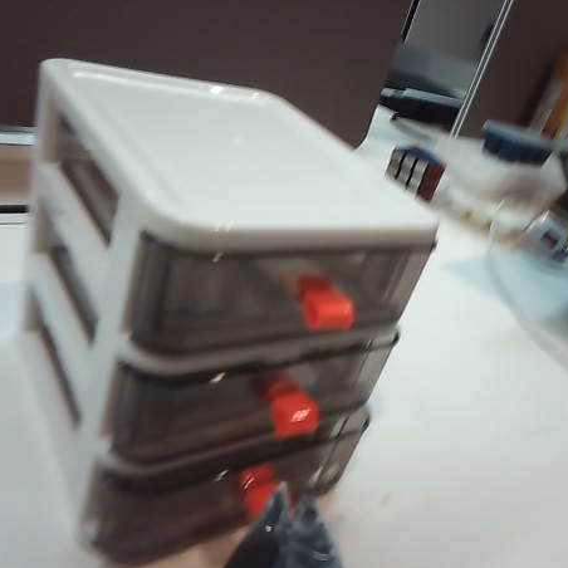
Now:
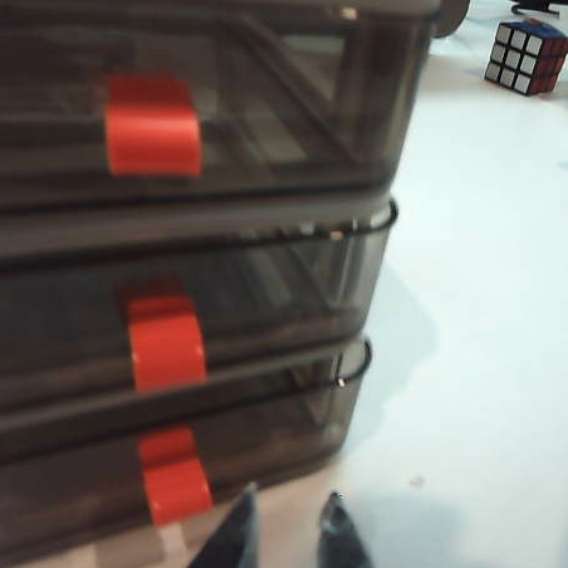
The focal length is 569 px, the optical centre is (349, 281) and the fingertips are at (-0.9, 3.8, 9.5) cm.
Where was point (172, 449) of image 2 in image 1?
[261, 477]
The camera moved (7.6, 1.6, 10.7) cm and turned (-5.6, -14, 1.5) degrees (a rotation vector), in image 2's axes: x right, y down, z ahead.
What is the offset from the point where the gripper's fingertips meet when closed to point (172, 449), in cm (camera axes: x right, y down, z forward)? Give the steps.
In image 1: (261, 477)
Lens distortion: small
With the camera's turn undone = (261, 477) rotated by (5.6, 14, -1.5) degrees = (406, 416)
Disparity in x = 406 − 172 = 234 px
Pixels from centre = 406 − 349 = 57 px
Depth = (focal length × move right − pixels from centre × move ahead) ÷ disparity = (569 × 7.6 − 57 × 10.7) ÷ 234 = (4324.4 − 609.9) ÷ 234 = 3714.5 ÷ 234 = 15.9 cm
Right of the camera = (x − centre x) × depth ÷ focal length = (172 − 349) × 15.9 ÷ 569 = -4.9 cm
Down from the camera = (y − centre y) × depth ÷ focal length = (449 − 281) × 15.9 ÷ 569 = 4.7 cm
Offset = (right, down, depth) − fingertips = (-4.9, 4.7, 15.9) − (-0.9, 3.8, 9.5) = (-4.0, 0.9, 6.4) cm
Between the fingers? no
